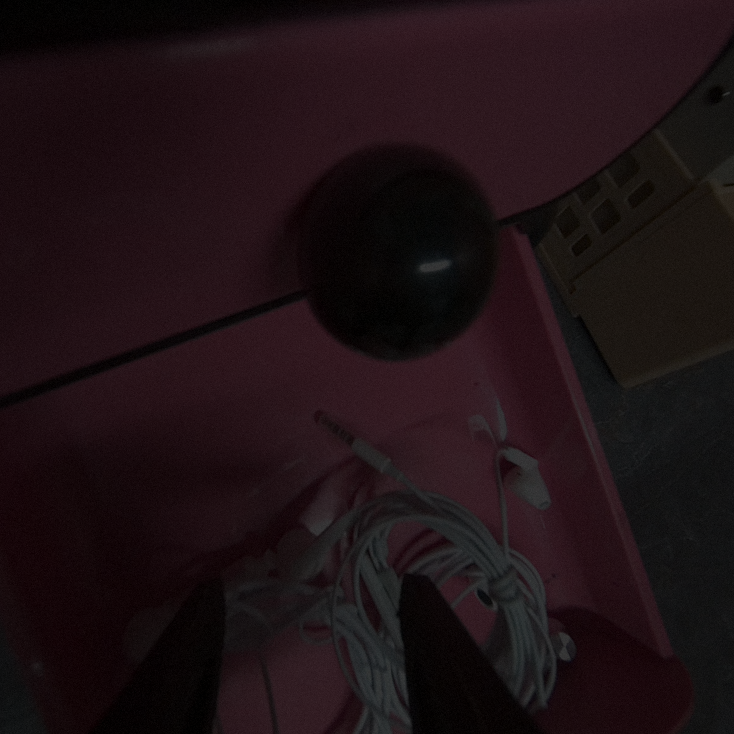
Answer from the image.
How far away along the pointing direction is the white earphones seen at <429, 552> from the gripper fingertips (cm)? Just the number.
4.1
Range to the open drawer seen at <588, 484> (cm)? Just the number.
14.9
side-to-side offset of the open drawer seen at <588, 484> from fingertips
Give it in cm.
right: 9.9
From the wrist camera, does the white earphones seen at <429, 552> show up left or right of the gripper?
right
